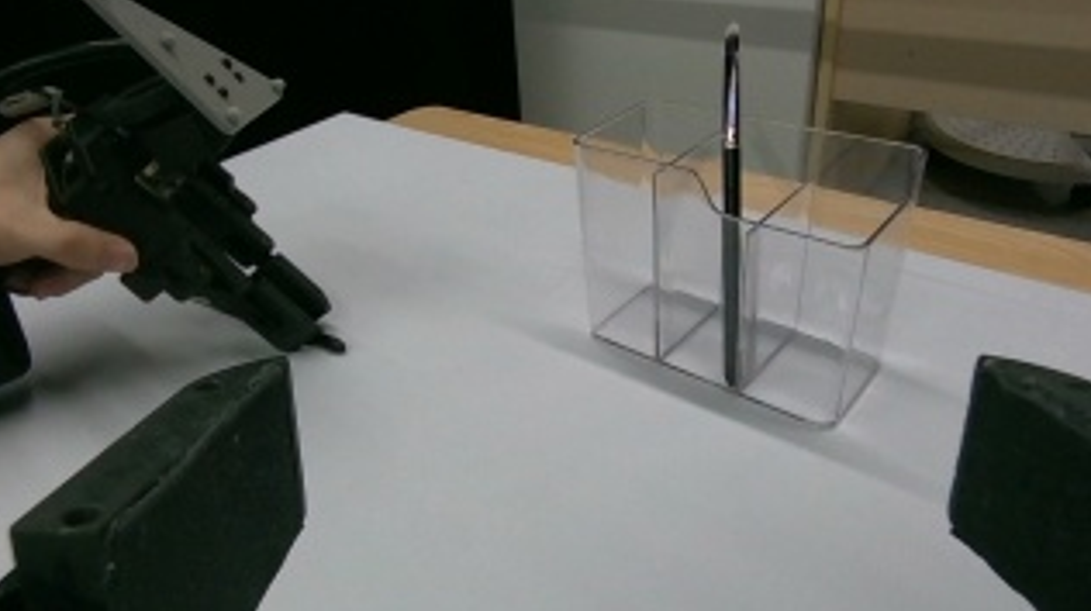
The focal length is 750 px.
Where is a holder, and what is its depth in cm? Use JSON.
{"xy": [830, 184], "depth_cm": 31.0}
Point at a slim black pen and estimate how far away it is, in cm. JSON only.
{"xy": [733, 32], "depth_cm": 31.6}
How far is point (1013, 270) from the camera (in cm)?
42.0
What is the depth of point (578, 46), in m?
1.728
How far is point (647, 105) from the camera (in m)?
0.350
